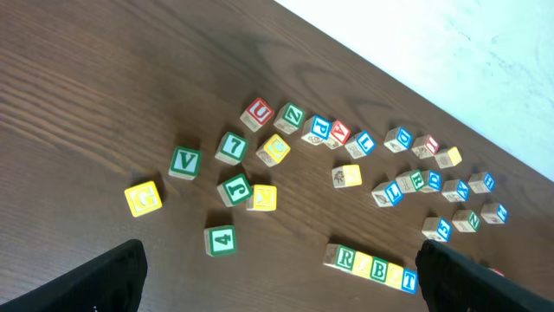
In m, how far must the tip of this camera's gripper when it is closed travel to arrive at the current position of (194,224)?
0.271

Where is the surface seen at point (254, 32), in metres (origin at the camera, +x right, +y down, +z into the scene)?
(-0.039, -0.193, 0.437)

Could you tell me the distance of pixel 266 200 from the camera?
1.162 feet

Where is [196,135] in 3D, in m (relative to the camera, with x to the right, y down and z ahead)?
(-0.107, -0.027, 0.366)

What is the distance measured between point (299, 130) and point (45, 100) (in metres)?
0.316

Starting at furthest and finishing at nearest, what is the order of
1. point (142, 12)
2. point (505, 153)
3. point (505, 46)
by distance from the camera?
1. point (505, 153)
2. point (505, 46)
3. point (142, 12)

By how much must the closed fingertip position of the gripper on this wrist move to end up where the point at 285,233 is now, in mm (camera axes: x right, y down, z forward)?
(9, 72, 292)

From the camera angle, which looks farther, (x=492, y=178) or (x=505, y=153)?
(x=505, y=153)

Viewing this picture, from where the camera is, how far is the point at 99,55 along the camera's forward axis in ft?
1.111

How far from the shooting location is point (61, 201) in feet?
0.959

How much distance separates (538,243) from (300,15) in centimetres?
71.9

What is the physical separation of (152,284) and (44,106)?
0.229 metres

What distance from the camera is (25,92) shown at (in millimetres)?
300

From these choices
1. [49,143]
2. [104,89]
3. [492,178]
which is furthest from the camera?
[492,178]

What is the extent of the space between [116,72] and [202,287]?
0.280m

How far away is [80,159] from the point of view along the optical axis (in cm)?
30.8

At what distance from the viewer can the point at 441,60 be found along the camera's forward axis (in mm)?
482

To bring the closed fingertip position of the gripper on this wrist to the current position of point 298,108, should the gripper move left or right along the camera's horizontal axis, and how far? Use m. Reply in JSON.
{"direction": "right", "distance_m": 0.028}

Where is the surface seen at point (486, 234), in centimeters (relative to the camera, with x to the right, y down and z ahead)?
(42.0, 15.7, 56.2)

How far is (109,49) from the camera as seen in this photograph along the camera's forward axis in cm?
34.5

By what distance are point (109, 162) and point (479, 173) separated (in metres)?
0.651

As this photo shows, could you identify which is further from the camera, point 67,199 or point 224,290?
point 224,290

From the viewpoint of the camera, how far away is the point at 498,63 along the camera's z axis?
0.457 metres

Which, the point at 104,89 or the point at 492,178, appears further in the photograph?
the point at 492,178

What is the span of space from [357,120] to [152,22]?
344 mm

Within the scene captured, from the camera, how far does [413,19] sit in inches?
16.94

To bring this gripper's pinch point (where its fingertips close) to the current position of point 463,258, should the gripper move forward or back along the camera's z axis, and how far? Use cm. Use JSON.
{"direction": "back", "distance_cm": 2.0}
